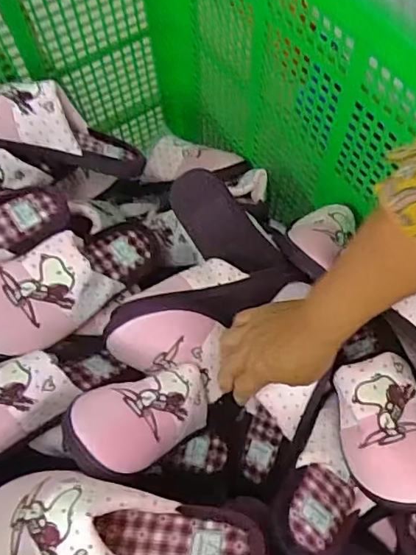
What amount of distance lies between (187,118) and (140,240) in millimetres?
361

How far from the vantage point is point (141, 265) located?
65.9 cm

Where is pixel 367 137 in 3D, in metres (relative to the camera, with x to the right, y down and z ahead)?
(0.182, -0.159, 0.587)

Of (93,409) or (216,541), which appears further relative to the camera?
(93,409)

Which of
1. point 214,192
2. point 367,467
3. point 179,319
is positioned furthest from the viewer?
point 214,192

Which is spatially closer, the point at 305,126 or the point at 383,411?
the point at 383,411

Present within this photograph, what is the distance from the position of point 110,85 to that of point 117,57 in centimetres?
4.6

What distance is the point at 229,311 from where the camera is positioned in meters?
0.595

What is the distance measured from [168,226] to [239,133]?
0.685ft

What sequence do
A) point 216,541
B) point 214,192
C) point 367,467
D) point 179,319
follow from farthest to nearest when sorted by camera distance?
point 214,192 → point 179,319 → point 367,467 → point 216,541

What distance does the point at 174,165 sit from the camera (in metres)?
0.850

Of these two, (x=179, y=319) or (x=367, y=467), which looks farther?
(x=179, y=319)

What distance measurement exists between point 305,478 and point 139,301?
25.6 centimetres

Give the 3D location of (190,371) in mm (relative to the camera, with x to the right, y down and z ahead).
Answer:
(-17, 97, 542)

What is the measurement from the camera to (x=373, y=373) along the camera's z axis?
50.6 centimetres

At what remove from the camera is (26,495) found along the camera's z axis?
44.0 cm

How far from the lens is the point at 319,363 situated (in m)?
0.458

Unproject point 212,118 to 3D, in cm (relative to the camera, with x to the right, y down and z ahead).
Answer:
(0.9, -26.3, 87.5)

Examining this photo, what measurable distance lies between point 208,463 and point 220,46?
1.831ft

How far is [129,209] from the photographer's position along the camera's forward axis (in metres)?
0.908

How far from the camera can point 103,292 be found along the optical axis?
0.611m

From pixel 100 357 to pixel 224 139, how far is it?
1.429 ft

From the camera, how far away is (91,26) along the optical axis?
73.4 cm
